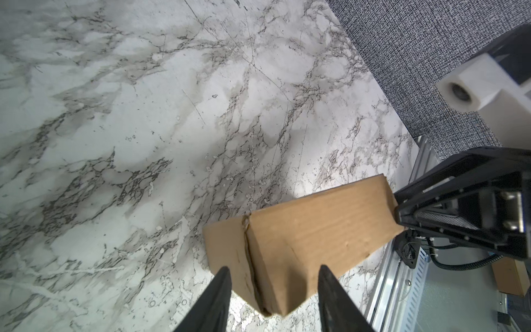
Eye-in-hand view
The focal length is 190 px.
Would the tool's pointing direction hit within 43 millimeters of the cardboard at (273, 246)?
yes
